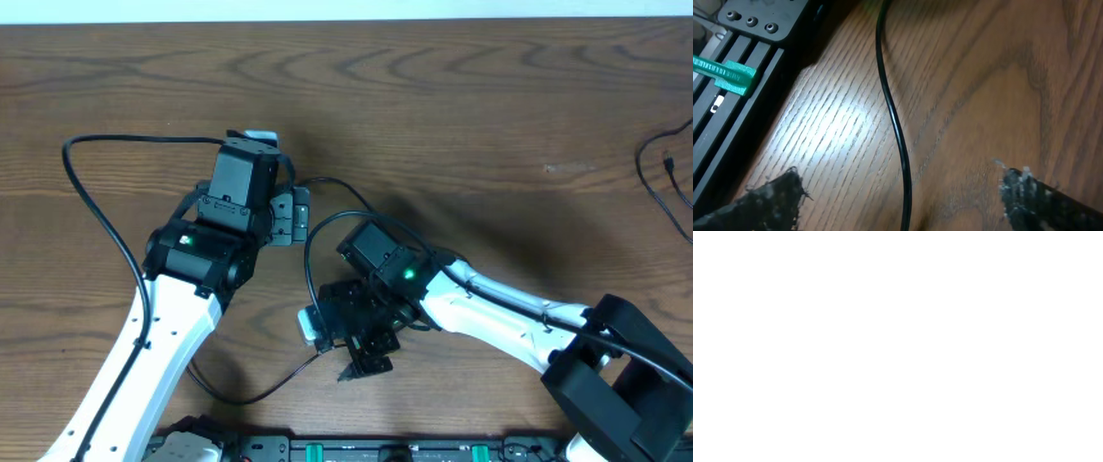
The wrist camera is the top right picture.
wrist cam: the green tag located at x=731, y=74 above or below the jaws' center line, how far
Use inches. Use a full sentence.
Relative to where the jaws point in the wrist view, the green tag located at x=731, y=74 is 1.4 inches up.
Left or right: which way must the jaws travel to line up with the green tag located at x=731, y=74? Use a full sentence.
For alignment with the green tag located at x=731, y=74, the direction of travel is left.
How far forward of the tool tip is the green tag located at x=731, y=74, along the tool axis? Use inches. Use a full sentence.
The fingertips would draw even with the green tag located at x=731, y=74 after a forward move of 2.9 inches.
